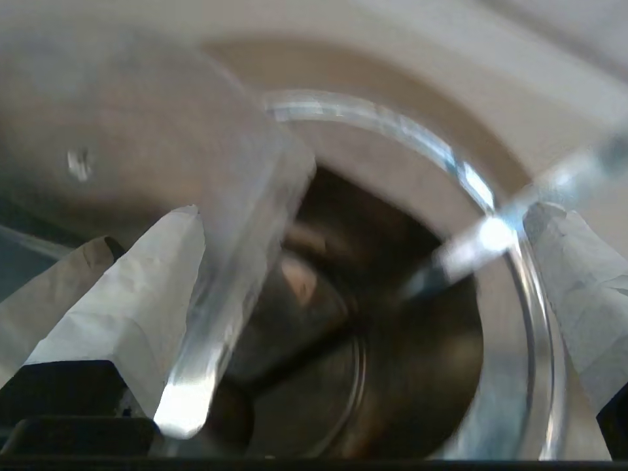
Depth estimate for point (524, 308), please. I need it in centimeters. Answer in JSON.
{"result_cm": 24.2}
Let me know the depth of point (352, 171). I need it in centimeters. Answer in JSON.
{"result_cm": 24.4}
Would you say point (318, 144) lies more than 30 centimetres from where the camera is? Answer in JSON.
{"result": false}
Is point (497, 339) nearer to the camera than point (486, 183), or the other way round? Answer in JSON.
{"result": "point (497, 339)"}
